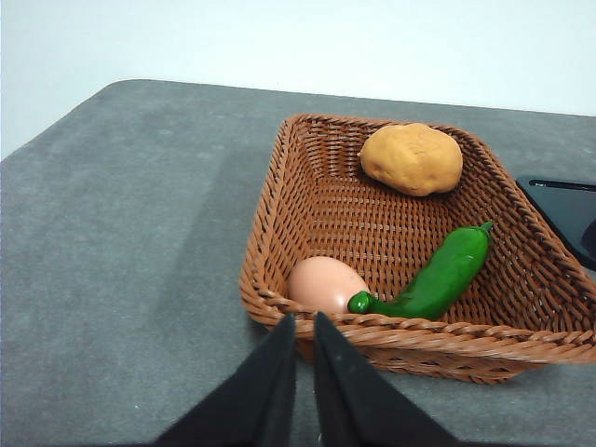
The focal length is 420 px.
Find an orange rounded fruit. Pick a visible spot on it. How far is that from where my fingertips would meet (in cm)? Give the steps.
Where the fingertips would meet: at (308, 325), depth: about 12.3 cm
Orange rounded fruit: at (412, 158), depth: about 37.4 cm
Ahead = object depth - fingertip depth = 37.4 - 12.3 = 25.1 cm
Right of the fingertips: about 9.4 cm
Down from the fingertips: about -8.7 cm
Total distance = sqrt(ahead^2 + right^2 + down^2) = sqrt(25.1^2 + 9.4^2 + (-8.7)^2) = 28.2 cm
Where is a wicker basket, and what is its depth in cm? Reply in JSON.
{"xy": [280, 214], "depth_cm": 28.9}
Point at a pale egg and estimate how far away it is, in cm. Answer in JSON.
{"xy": [326, 282], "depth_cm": 24.1}
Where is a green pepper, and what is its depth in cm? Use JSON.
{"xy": [438, 274], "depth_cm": 27.5}
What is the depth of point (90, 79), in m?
0.69
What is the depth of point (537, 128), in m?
0.66
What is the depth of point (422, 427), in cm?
6.9
